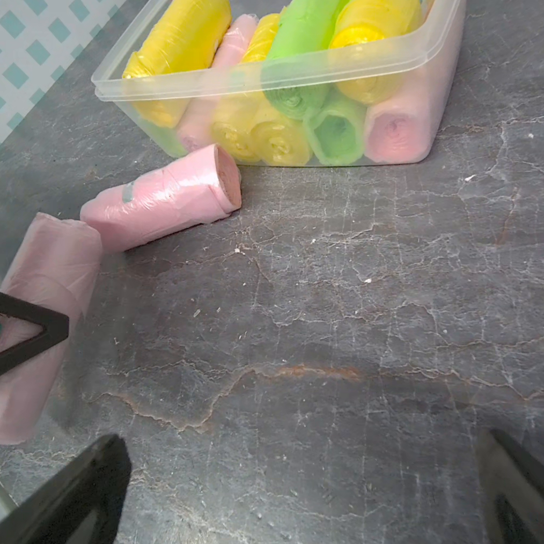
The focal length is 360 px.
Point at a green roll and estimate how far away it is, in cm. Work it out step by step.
Location: (332, 123)
Endpoints: (305, 127), (363, 129)
Span in the image = sqrt((363 - 305)^2 + (129 - 127)^2) = 58 px
Physical span ≈ 4.3 cm
Depth = focal length * physical span / span in the image = 360 * 4.3 / 58 = 26.7 cm
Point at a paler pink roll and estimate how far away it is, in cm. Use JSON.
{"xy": [193, 127], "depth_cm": 31.1}
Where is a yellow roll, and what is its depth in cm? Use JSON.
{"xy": [179, 47], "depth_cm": 31.5}
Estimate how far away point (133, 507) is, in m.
0.22
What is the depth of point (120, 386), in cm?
26.8
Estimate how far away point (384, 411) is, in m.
0.20
